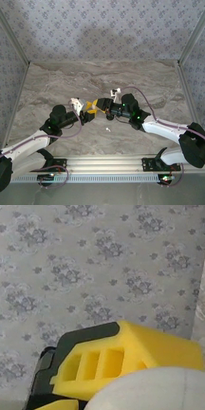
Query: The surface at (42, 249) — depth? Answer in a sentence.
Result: I'd estimate 64.6 centimeters.
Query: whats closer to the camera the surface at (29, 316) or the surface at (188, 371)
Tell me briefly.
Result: Going with the surface at (188, 371).
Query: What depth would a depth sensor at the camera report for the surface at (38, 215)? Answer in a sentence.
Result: It's 63.6 centimeters away.
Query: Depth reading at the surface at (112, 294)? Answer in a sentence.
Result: The depth is 67.1 centimeters.
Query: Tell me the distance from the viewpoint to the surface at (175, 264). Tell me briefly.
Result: Roughly 67.5 centimeters from the viewpoint.
